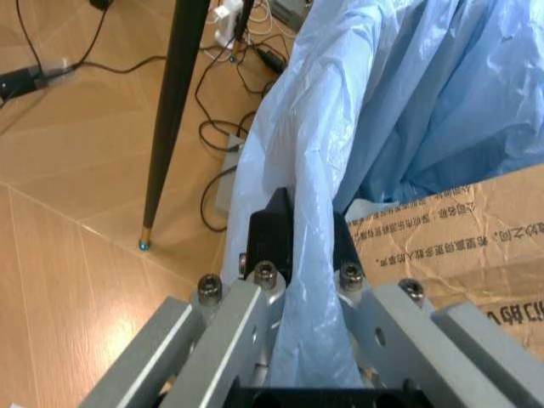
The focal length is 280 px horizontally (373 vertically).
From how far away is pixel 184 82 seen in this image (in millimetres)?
475

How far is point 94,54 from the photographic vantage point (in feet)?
3.393

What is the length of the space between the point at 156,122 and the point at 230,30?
0.861m

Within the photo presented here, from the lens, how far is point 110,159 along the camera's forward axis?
899 millimetres

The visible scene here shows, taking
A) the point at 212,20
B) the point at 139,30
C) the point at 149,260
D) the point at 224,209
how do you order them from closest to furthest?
the point at 149,260, the point at 224,209, the point at 139,30, the point at 212,20

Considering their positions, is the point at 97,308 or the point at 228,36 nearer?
the point at 97,308

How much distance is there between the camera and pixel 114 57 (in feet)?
3.479

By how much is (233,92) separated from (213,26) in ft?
1.028

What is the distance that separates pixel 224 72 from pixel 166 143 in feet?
2.482

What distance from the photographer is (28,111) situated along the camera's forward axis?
0.868 metres

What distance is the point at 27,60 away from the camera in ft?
3.040

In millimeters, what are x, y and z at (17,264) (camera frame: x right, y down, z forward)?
(-654, 107, 710)

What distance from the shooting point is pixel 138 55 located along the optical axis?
110.2cm

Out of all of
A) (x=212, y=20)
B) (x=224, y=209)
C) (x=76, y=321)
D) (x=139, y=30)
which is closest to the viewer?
(x=76, y=321)

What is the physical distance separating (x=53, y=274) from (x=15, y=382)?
7.62 inches

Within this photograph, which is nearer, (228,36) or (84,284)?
(84,284)

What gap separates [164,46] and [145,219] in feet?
2.301

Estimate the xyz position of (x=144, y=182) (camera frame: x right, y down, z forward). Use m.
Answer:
(-0.416, -0.065, 0.905)

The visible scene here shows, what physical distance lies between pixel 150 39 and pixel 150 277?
787mm

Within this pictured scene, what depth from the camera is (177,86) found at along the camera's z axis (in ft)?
1.556

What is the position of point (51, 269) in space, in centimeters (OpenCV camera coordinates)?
(-58.3, 12.1, 72.9)

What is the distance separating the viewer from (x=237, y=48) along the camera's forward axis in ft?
4.097
